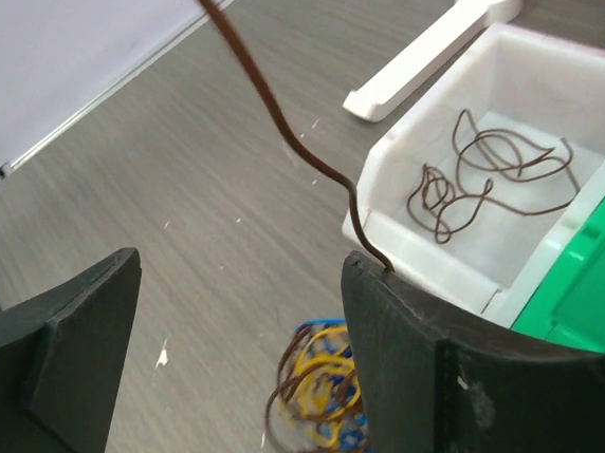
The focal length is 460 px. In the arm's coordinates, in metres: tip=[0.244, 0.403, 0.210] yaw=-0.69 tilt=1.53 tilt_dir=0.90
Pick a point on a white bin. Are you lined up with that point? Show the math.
White bin: at (549, 88)
Going straight down, the gripper lands at: (327, 403)
Offset right in the picture ~ 0.186 m
Offset up in the picture ~ 0.183 m
Picture right, in the arm's axes = (cos(yaw), sin(yaw)) = (cos(-0.69), sin(-0.69)) = (0.771, -0.637)
Picture up, in the arm's axes = (-sin(yaw), cos(yaw)) = (0.637, 0.771)
Move = offset right * picture right + offset up * picture up = 0.186 * (0.771, -0.637) + 0.183 * (0.637, 0.771) = (0.260, 0.023) m
New position = tip + move = (0.244, 0.403) + (0.260, 0.023) = (0.504, 0.426) m
Distance to move = sqrt(0.260**2 + 0.023**2) = 0.261 m
Lined up (within 0.02 m)? 0.261 >= 0.02, so no
